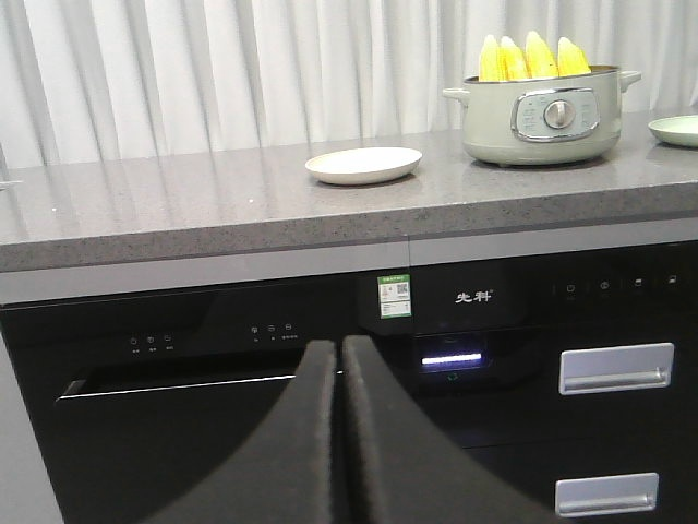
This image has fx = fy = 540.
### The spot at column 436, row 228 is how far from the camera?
The depth is 726 millimetres.

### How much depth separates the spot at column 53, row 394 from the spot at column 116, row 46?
Estimated 455 millimetres.

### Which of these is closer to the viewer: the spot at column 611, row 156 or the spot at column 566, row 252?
Going with the spot at column 566, row 252.

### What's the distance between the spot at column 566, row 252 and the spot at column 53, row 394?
757 millimetres

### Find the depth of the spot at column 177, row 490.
Roughly 858 millimetres from the viewpoint.

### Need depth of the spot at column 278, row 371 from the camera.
Approximately 792 millimetres.

